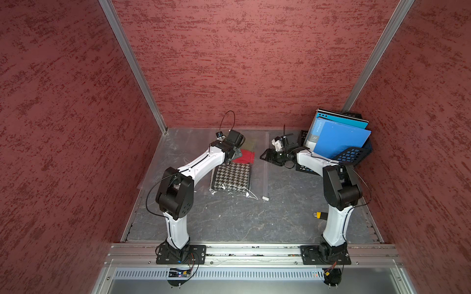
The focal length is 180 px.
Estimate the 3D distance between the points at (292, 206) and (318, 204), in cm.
13.9
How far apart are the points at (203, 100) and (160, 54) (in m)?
0.317
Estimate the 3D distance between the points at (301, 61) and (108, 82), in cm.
89.2
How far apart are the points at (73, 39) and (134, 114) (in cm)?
39.3
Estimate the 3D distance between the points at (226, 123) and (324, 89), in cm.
64.5
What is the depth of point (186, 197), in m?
0.487
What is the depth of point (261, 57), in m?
0.877
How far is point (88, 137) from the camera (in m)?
0.652
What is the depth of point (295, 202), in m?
0.910
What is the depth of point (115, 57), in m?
0.793
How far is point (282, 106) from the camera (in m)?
1.113
